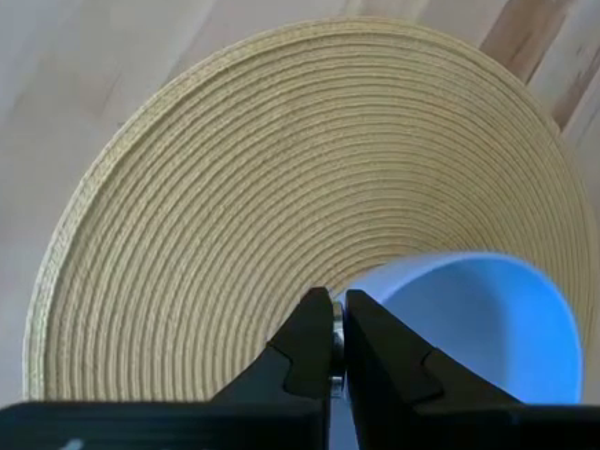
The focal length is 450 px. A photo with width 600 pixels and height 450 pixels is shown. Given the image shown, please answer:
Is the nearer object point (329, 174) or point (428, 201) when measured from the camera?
point (329, 174)

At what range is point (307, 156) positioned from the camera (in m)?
0.240

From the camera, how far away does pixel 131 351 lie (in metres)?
0.221

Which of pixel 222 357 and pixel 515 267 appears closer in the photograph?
pixel 515 267

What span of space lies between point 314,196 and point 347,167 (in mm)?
26

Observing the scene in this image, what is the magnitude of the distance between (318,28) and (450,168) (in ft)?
0.376

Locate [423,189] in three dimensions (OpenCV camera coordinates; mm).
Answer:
(74, -21, 269)

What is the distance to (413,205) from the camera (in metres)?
0.268

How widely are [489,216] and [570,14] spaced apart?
144 mm

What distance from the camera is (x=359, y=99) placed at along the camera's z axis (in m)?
0.248

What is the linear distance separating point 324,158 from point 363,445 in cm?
18.0

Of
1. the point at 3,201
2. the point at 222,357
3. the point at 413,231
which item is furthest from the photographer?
the point at 413,231

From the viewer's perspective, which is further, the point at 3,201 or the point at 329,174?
the point at 329,174

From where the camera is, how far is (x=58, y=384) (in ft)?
0.693

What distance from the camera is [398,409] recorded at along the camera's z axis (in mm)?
64

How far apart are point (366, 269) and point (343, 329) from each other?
0.569 ft

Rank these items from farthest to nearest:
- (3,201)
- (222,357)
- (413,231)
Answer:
(413,231)
(222,357)
(3,201)

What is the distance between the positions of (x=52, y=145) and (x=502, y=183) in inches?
10.20

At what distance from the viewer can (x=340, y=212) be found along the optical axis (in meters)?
0.253

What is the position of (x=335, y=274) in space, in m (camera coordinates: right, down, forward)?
(0.020, 0.028, 0.255)

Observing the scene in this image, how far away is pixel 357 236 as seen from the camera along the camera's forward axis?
0.258 meters

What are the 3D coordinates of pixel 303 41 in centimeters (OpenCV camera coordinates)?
(0.2, -9.5, 23.3)

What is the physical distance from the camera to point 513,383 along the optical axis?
0.807ft
